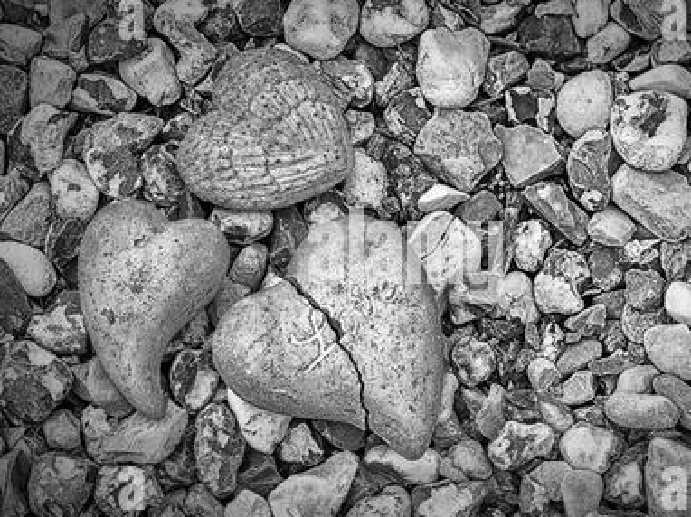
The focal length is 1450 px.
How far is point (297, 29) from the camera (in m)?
0.709
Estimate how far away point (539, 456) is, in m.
0.692
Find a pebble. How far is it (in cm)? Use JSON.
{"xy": [132, 436], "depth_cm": 68.4}
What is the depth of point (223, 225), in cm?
70.0
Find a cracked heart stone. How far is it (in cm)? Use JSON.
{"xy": [342, 337], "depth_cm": 67.8}
